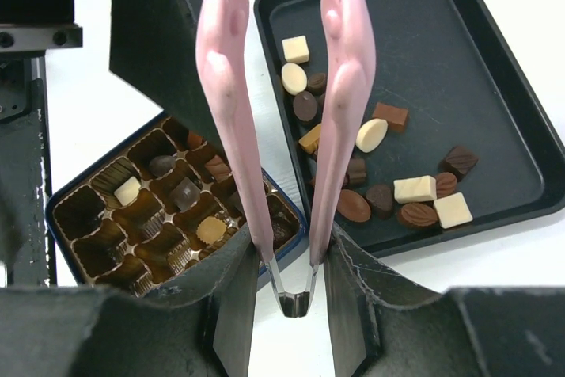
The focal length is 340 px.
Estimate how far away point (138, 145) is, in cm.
33.2
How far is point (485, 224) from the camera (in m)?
0.293
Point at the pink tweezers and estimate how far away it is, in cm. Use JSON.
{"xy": [232, 88], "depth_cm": 6.8}
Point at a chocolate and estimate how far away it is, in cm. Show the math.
Position in the image: (460, 161)
Opposite edges: (450, 172), (469, 150)
Apparent size = √((469 - 450)² + (172 - 150)²) = 29 px
Physical size ≈ 2.7 cm
Distance = focal length · physical size / apparent size = 340 · 2.7 / 29 = 31.7 cm
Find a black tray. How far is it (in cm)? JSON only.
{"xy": [448, 74], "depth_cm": 36.7}
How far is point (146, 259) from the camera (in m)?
0.311
